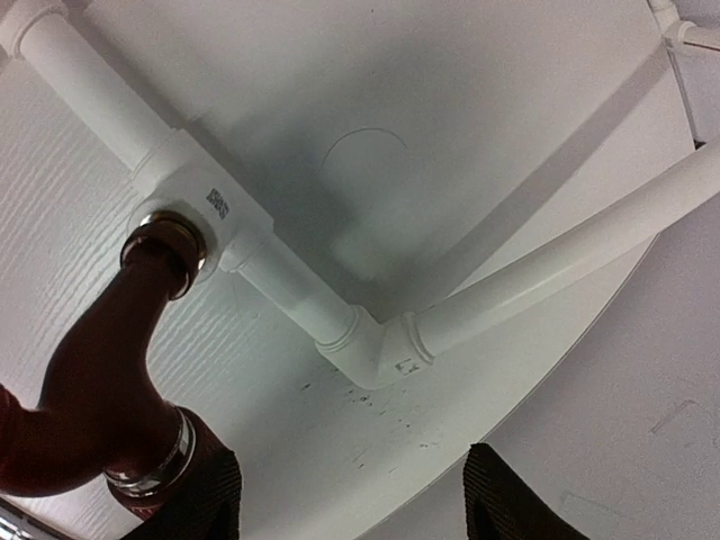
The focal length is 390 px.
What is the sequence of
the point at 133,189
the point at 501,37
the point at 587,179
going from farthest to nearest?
the point at 587,179 → the point at 501,37 → the point at 133,189

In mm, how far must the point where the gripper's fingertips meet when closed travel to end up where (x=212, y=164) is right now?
128

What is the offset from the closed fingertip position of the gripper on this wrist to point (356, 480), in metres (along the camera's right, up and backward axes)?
(0.001, -0.116, -0.185)

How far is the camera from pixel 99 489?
0.705ft

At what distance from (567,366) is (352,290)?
0.231 m

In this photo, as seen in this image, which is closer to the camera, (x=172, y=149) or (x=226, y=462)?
(x=226, y=462)

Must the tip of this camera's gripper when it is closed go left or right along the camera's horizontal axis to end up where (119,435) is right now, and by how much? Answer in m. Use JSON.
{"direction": "left", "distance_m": 0.056}

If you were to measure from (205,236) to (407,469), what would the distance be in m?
0.262

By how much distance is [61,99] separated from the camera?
140mm

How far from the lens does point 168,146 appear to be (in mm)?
141

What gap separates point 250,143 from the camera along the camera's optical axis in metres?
0.178

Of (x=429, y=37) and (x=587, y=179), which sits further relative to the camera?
(x=587, y=179)

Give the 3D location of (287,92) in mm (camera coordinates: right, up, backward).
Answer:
(-32, 87, -175)

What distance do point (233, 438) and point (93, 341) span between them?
0.587ft

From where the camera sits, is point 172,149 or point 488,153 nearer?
point 172,149

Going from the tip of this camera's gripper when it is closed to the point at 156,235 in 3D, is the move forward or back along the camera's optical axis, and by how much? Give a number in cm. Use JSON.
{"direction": "forward", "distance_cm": 2.0}

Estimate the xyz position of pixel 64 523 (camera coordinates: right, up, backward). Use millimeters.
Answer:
(-243, -214, -216)

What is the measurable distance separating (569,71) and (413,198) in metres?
0.154

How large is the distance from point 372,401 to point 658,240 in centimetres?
33.4

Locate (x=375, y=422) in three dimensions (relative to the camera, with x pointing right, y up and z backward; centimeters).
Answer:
(1.7, -10.8, -26.1)

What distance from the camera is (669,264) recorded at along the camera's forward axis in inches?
11.62

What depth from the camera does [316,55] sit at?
0.173 metres

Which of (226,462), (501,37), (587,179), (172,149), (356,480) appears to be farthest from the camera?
(356,480)

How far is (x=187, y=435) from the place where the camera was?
90 mm

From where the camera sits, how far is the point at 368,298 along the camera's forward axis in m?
0.226

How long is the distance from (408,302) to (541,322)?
0.127 metres

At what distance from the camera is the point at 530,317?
0.904 ft
